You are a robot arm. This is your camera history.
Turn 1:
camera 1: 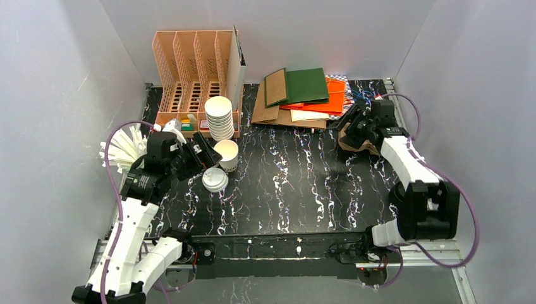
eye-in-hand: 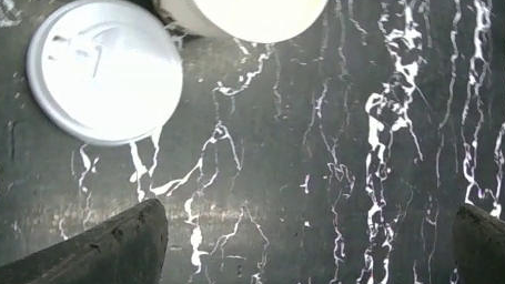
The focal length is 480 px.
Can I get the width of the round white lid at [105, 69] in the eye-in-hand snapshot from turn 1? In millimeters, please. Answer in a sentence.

The round white lid at [105, 69] in the eye-in-hand snapshot from turn 1 has a width of 88 millimetres.

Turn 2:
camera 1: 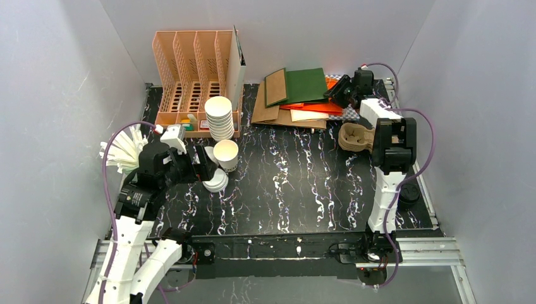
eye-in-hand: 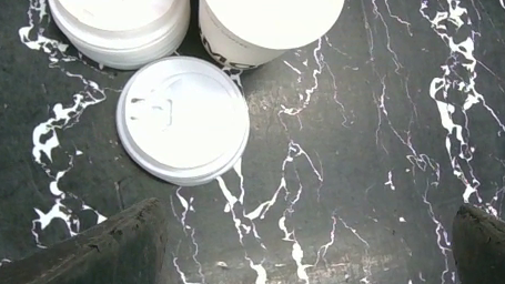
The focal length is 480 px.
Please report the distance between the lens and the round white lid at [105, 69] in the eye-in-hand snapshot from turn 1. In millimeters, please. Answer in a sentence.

The round white lid at [105, 69] in the eye-in-hand snapshot from turn 1 appears at a camera distance of 291 millimetres.

